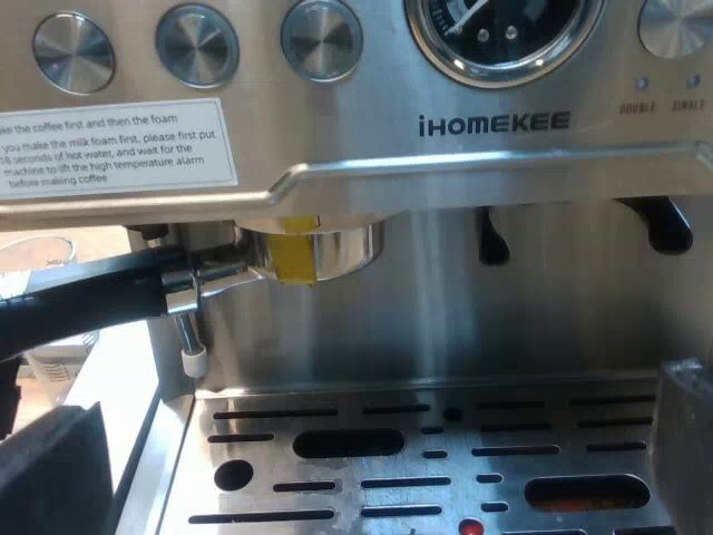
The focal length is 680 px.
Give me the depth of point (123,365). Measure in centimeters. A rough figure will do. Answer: 41 cm.
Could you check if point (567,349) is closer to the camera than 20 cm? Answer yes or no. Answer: No.
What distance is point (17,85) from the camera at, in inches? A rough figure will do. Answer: 7 in.
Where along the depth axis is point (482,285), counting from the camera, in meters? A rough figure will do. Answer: 0.34 m.
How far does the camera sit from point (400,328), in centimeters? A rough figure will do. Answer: 36 cm.
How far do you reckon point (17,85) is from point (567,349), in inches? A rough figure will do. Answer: 11 in.
